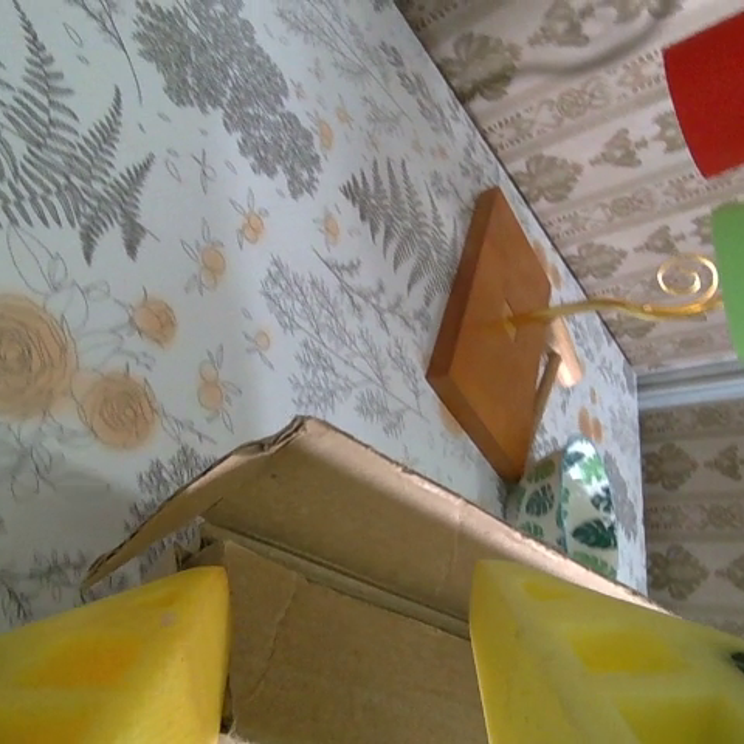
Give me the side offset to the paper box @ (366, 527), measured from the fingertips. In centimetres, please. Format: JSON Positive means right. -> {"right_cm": 0.3}
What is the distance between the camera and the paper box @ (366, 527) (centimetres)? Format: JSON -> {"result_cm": 11.0}
